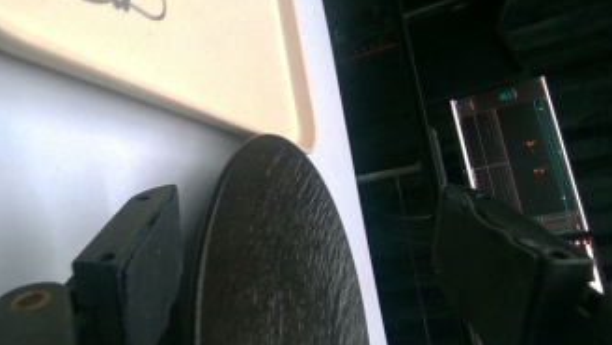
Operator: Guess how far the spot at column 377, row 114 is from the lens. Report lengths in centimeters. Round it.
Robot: Looks like 188 cm.
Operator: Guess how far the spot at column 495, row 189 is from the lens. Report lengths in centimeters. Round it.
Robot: I'd say 164 cm.
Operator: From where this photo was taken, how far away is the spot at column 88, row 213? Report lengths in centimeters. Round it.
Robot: About 12 cm from the camera.
